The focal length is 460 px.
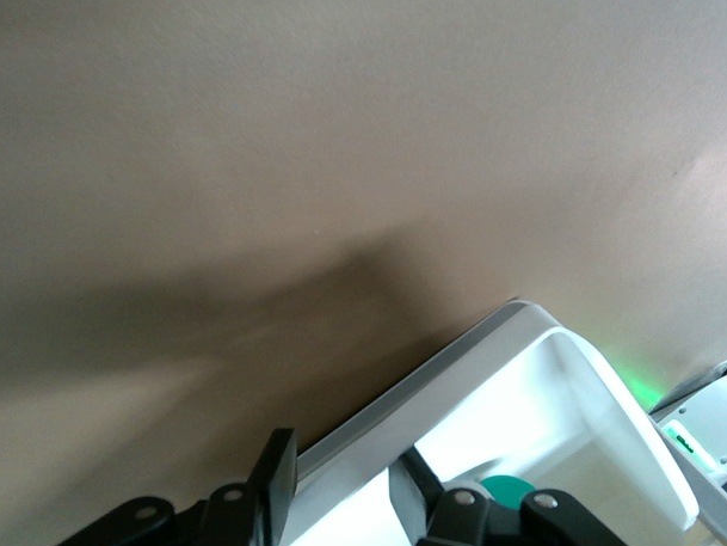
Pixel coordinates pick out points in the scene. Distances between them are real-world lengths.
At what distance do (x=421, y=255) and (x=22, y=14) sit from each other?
6.31 inches

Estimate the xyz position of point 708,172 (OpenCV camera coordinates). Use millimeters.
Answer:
(218, -63, 285)

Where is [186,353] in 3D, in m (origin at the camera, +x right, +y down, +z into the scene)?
(-0.073, 0.033, 0.193)

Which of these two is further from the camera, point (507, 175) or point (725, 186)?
point (725, 186)

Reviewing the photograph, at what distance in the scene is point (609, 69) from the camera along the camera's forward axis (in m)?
0.194

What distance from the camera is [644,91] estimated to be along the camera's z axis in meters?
0.211

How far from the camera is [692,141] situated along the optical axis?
25.5cm

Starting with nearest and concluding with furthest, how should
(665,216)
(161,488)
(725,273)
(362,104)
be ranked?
(362,104) < (161,488) < (665,216) < (725,273)

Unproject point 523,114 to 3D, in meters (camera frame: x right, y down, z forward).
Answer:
(0.066, -0.065, 0.189)

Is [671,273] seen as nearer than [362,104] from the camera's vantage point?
No

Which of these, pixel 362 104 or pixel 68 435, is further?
pixel 68 435

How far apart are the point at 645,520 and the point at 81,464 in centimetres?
27.2

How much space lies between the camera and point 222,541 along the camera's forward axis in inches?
3.63

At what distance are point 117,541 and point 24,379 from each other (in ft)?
0.327

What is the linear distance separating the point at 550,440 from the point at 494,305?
0.088 m

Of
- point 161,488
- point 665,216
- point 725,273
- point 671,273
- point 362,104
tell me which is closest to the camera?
point 362,104

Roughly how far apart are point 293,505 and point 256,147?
114mm

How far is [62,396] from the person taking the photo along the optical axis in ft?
0.589

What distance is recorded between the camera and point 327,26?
13.5 cm

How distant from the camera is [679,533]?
8.40 inches

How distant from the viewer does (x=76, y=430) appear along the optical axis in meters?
0.195

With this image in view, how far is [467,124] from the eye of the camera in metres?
0.180
